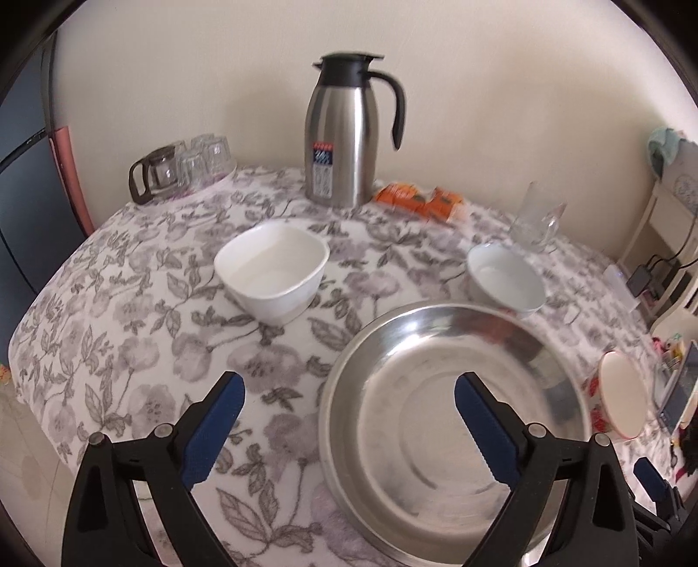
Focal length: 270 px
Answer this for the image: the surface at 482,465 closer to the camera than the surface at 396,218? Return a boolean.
true
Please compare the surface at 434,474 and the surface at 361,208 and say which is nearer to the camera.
the surface at 434,474
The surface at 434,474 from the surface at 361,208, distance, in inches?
16.2 in
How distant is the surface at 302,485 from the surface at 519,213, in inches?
20.5 in
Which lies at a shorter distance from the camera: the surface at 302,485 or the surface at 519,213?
the surface at 302,485
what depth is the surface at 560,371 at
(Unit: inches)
7.4 in
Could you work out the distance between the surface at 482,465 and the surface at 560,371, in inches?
4.5 in
